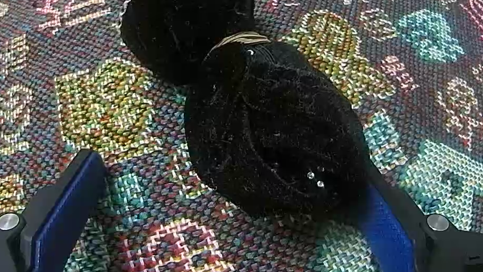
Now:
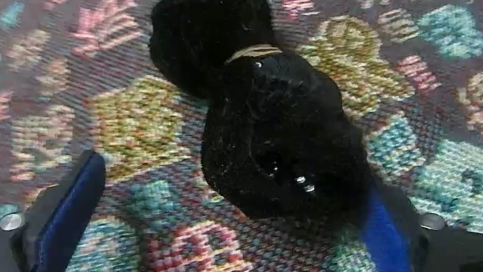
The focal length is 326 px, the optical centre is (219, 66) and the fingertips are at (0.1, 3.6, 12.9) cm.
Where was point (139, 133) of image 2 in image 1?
[105, 120]
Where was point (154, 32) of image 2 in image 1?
[129, 11]
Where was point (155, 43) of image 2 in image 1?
[132, 24]
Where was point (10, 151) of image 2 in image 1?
out of view
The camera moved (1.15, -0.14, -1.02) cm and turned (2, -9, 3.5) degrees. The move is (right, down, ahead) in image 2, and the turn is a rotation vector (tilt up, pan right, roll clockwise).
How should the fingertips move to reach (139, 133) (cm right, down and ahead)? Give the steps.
Same point in image 1: (105, 120)
Lens distortion: too large to triangulate
Estimated depth ≈ 14.1 cm
Right of the camera ≈ -3.6 cm
Down from the camera ≈ 3.0 cm
Offset = (right, down, depth) - fingertips = (-3.6, 3.0, 14.1) - (0.1, 3.6, 12.9) = (-3.7, -0.6, 1.2) cm
Would closing now pinch that exact spot? maybe
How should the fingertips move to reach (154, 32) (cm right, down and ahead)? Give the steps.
Same point in image 1: (129, 11)
Lens distortion: too large to triangulate
Estimated depth ≈ 13.7 cm
Right of the camera = (x - centre x) × depth / focal length = (154 - 219) × 13.7 / 326 = -2.7 cm
Down from the camera = (y - centre y) × depth / focal length = (32 - 66) × 13.7 / 326 = -1.4 cm
Offset = (right, down, depth) - fingertips = (-2.7, -1.4, 13.7) - (0.1, 3.6, 12.9) = (-2.8, -5.0, 0.8) cm
Would closing now pinch that exact spot? no
